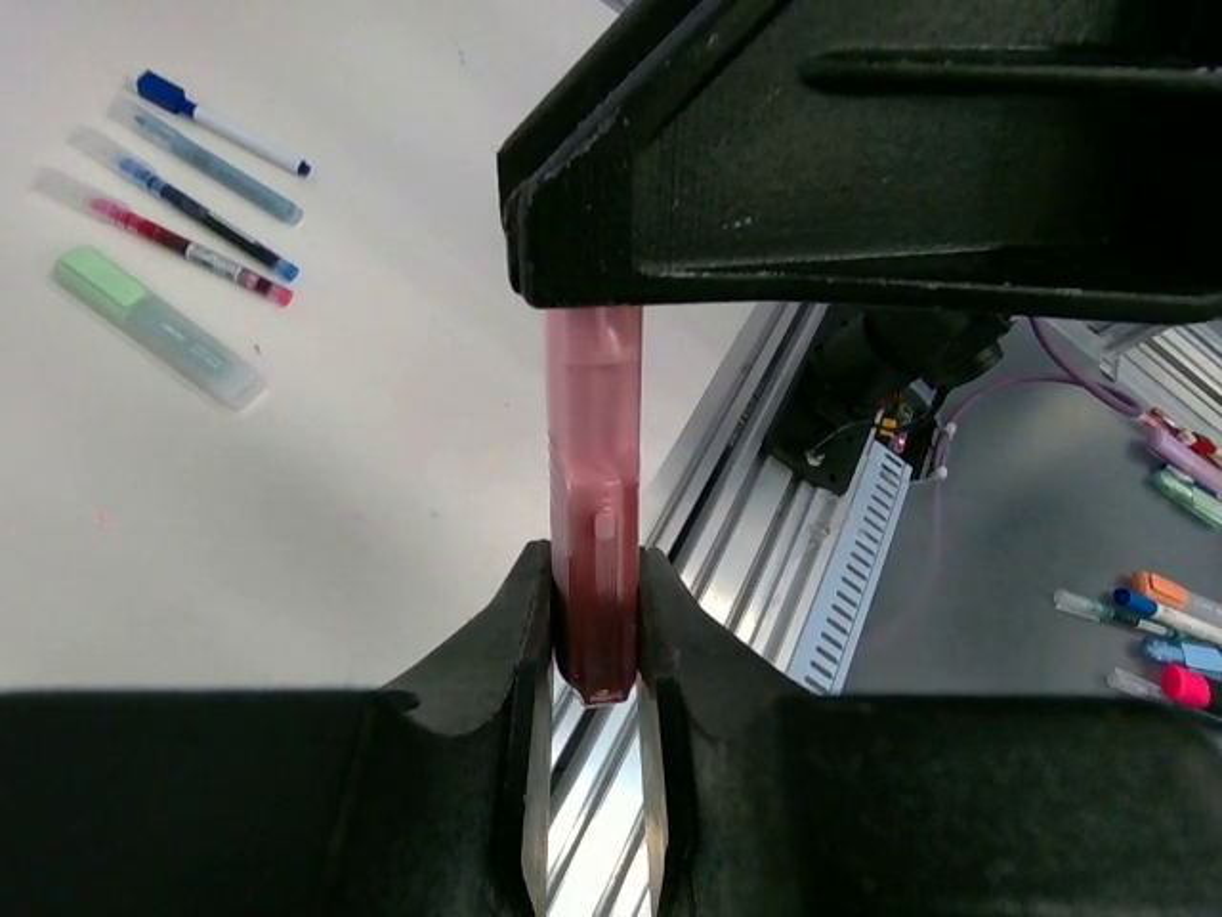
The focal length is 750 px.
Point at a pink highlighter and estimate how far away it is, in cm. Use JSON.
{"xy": [592, 342], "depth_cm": 10.0}
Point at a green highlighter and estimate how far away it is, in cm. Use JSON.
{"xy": [86, 272], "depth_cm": 37.5}
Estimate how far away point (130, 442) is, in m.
0.368
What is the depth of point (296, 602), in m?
0.369
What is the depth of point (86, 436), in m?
0.361
